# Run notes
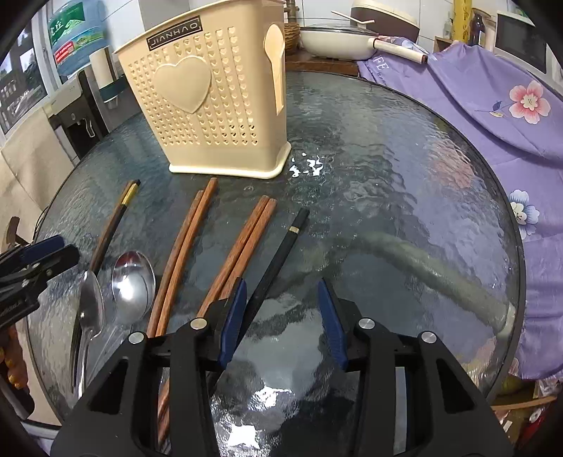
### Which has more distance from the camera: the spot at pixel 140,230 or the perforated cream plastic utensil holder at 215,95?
the spot at pixel 140,230

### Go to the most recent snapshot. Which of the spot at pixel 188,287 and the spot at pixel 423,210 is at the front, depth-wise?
the spot at pixel 188,287

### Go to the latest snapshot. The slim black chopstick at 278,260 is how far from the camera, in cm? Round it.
14 cm

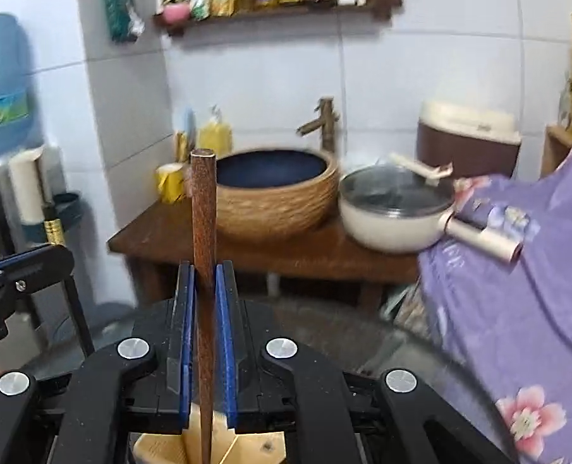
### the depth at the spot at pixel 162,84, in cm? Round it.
118 cm

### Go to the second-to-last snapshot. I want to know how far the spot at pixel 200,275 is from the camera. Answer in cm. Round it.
15 cm

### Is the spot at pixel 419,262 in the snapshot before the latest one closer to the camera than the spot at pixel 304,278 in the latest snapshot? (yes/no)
yes

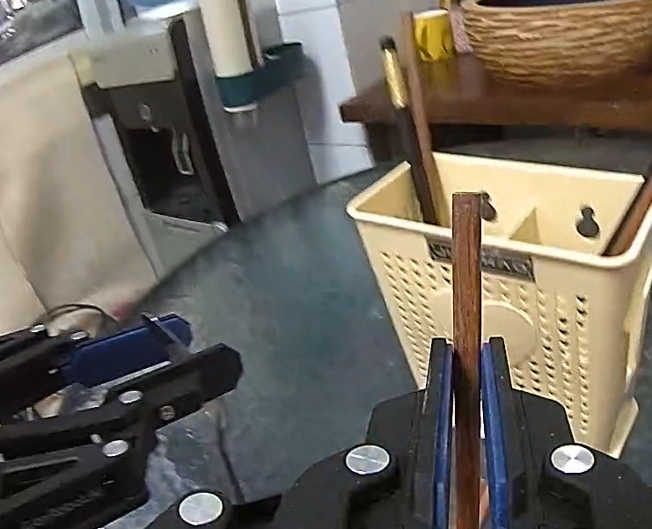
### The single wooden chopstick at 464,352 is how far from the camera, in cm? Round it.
12 cm

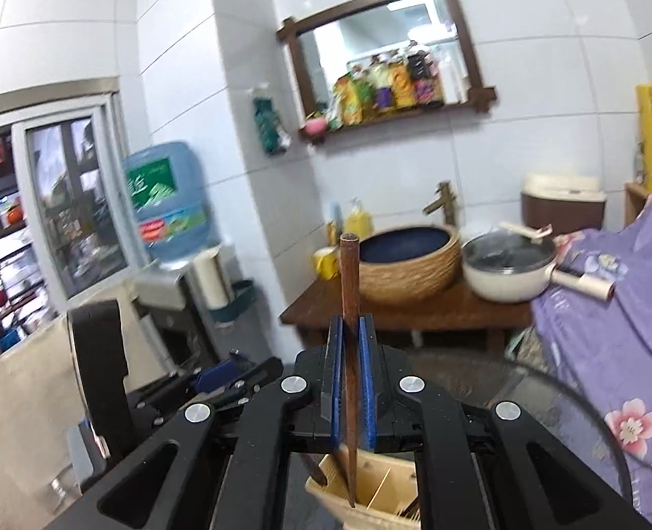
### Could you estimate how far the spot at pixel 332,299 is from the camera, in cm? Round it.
108 cm

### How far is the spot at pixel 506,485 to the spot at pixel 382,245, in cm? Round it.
110 cm

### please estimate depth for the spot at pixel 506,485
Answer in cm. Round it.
5 cm

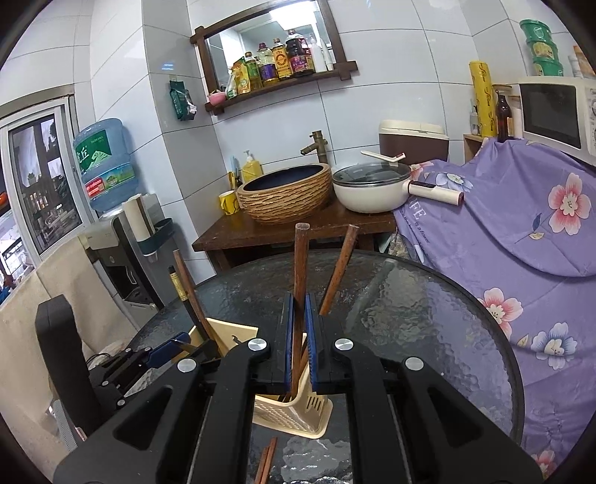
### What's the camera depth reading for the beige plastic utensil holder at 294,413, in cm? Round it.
15 cm

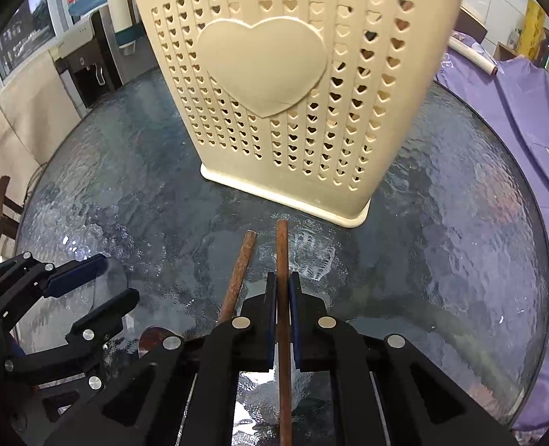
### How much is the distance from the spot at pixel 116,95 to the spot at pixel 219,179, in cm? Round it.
37 cm

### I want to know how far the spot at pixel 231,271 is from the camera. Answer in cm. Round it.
14 cm

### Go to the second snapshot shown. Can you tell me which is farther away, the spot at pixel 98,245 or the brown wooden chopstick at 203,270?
the spot at pixel 98,245

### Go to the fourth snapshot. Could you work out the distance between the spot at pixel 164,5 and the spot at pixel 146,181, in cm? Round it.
80 cm

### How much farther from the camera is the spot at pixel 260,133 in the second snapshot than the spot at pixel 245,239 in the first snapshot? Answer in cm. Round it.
108 cm

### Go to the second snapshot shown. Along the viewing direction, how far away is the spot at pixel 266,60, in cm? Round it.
112 cm

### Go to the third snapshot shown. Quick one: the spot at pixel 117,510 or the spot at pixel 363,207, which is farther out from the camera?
the spot at pixel 363,207

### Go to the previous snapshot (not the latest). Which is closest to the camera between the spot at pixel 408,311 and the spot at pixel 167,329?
the spot at pixel 408,311

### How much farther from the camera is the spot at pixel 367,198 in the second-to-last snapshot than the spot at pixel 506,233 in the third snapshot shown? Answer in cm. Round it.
41 cm

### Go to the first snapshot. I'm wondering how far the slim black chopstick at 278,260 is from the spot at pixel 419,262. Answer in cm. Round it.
10 cm

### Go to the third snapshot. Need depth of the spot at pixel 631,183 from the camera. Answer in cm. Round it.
22 cm

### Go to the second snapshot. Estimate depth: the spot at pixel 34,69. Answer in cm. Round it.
84 cm

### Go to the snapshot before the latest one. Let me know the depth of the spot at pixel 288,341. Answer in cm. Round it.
8 cm

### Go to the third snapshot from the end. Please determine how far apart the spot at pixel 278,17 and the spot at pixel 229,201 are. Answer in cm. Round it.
87 cm

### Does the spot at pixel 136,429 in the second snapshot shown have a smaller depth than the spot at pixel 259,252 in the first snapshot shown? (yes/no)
yes

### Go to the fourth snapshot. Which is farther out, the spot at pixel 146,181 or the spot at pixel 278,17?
the spot at pixel 278,17

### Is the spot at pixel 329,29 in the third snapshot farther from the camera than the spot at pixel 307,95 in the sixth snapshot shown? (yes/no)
yes

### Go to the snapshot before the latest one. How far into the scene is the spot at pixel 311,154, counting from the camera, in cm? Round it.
107 cm

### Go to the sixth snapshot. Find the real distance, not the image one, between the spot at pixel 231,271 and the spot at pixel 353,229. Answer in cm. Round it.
9 cm

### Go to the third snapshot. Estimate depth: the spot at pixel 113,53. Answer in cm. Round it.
99 cm

